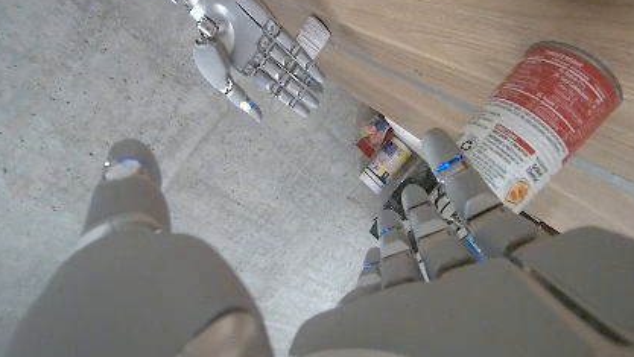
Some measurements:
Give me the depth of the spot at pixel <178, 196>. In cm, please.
110.2 centimetres

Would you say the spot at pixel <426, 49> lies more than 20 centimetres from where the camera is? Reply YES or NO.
YES

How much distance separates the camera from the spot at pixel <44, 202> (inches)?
36.1 inches

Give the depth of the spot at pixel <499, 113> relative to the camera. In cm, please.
22.6 centimetres

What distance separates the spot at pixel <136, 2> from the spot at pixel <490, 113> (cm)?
88.4 centimetres

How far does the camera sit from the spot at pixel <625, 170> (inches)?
10.8 inches

